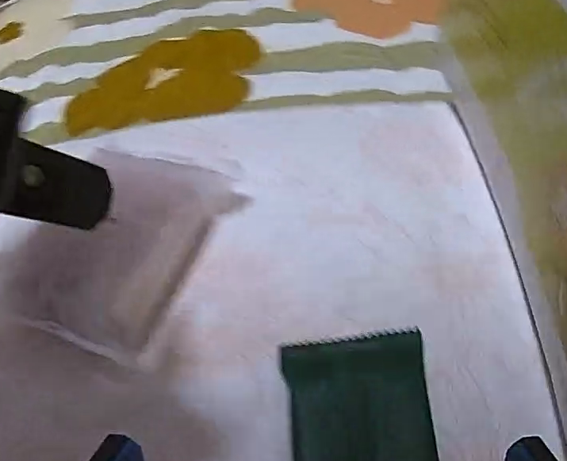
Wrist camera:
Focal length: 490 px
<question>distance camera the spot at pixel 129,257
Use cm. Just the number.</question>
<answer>17.7</answer>
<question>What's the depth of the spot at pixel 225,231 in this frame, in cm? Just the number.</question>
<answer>21.5</answer>
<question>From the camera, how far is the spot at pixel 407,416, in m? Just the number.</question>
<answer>0.146</answer>
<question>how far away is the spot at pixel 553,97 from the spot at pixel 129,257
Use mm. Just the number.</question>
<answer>158</answer>
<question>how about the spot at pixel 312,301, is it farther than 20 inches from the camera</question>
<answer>No</answer>
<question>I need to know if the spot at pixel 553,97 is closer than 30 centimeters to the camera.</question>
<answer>Yes</answer>
